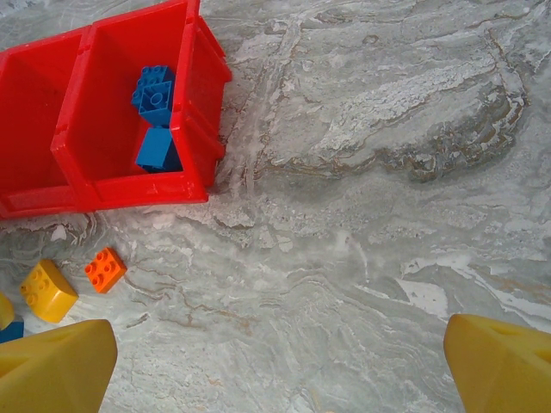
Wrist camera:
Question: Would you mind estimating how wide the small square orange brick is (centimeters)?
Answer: 3.3 cm.

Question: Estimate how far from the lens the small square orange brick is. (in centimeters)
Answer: 30.7 cm.

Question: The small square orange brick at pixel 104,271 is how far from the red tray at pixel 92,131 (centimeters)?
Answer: 13.0 cm.

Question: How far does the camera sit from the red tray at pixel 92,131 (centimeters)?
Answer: 30.7 cm.

